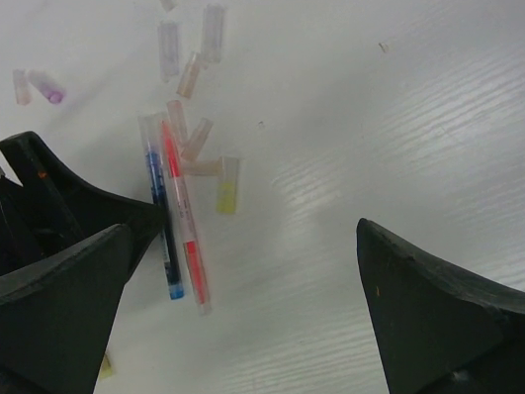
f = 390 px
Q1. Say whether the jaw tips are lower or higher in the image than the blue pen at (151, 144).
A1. lower

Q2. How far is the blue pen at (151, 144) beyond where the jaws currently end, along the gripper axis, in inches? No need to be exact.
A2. 5

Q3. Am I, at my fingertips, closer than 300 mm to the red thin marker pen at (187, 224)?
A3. yes

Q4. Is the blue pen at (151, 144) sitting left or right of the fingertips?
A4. left

